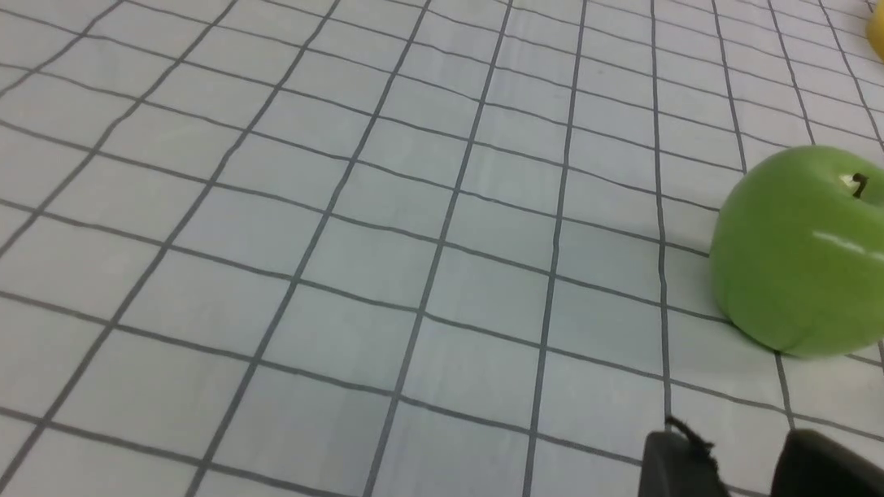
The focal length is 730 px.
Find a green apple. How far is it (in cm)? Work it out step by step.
Position in the image: (821, 250)
Edges: (770, 348), (873, 163)
Apparent span = √((873 - 770)² + (348 - 163)²) = 212 px
Actual span ≈ 7.9 cm
Distance from the camera = focal length × actual span / apparent span = 730 × 7.9 / 212 = 27.2 cm
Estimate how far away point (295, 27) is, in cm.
38.9
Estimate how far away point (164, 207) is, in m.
0.280
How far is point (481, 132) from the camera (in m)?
0.361
